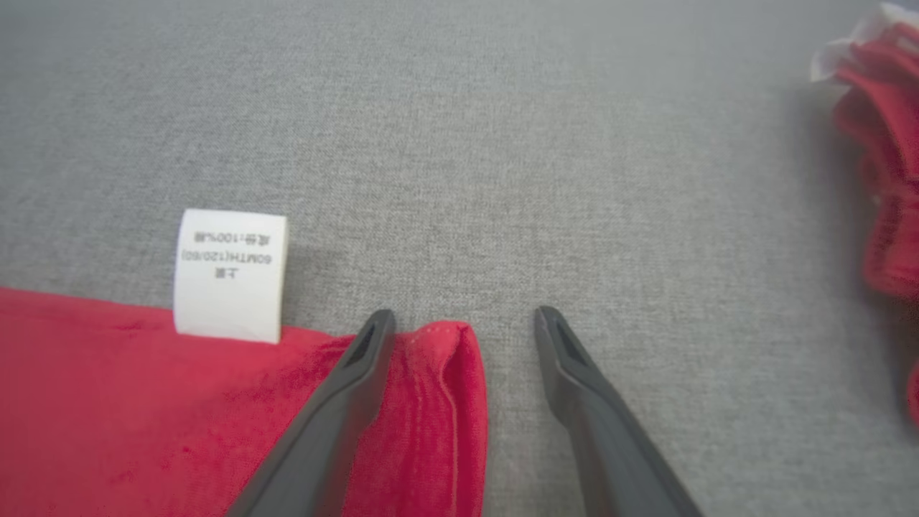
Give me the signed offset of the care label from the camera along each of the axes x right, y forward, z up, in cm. (-5.6, 8.6, 0.1)
